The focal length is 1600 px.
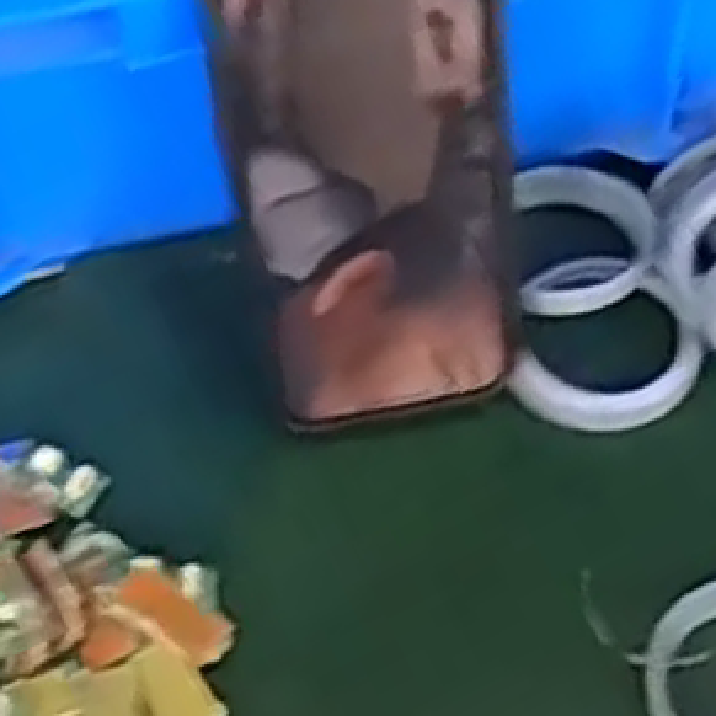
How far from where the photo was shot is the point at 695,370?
47.2cm

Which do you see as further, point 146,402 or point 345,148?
point 146,402

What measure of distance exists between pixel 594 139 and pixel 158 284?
14.8 centimetres

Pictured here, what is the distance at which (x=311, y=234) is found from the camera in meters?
0.440

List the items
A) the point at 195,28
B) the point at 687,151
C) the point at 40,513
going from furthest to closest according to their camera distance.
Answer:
the point at 687,151 > the point at 40,513 > the point at 195,28

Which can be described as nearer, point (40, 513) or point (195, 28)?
point (195, 28)

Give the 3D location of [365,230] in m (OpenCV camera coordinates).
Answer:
(0.002, -0.035, 0.442)

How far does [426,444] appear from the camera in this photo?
46.8 centimetres

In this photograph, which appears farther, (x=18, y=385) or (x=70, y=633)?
(x=18, y=385)

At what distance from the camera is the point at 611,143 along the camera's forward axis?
0.518 m

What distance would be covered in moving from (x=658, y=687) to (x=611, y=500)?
0.209ft

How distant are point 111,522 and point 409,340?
0.329 feet

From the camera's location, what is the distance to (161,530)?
17.91 inches

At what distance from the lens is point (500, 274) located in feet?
1.490

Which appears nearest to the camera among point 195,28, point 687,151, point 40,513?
point 195,28

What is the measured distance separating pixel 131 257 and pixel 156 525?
0.314 ft

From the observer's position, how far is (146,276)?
501 millimetres

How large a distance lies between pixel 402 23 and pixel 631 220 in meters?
0.123

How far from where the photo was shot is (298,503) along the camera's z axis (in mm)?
461

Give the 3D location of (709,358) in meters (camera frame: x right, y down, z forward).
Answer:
(0.105, 0.000, 0.476)

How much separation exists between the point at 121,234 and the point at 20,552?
120 millimetres

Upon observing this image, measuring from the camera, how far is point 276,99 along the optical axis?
420 mm

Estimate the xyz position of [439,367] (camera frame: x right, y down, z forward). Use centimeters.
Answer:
(2.4, 0.3, 46.4)
